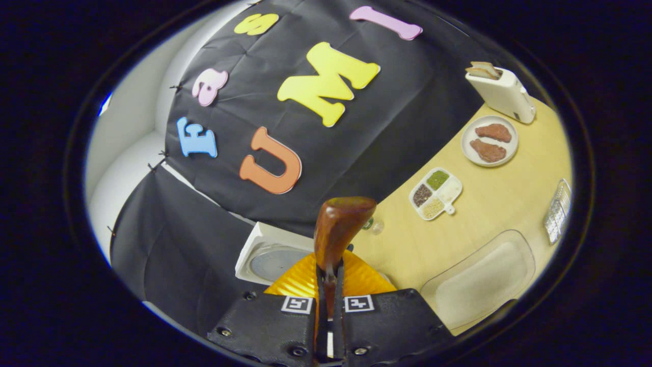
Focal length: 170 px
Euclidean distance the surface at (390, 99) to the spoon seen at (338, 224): 60.6 centimetres
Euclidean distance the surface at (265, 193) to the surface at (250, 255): 54.7 centimetres
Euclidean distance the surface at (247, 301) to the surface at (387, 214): 61.7 centimetres
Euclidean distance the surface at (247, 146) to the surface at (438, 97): 87.2 centimetres
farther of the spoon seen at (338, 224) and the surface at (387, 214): the surface at (387, 214)
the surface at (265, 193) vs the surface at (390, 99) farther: the surface at (265, 193)
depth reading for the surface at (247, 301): 5.6 centimetres
